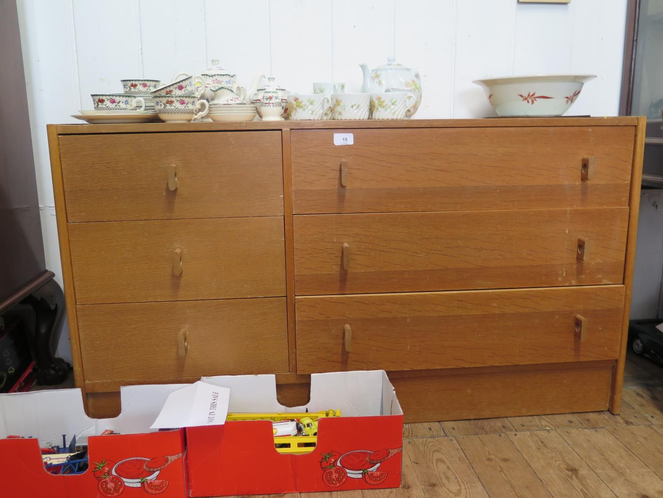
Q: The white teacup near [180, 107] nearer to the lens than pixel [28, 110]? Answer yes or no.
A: yes
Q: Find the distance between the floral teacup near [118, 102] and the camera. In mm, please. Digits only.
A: 1628
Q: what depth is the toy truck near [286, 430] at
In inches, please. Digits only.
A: 64.0
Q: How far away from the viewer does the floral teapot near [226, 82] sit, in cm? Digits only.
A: 168.3
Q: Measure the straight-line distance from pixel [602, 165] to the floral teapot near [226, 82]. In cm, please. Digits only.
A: 82.4
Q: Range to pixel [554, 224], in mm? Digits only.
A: 1690
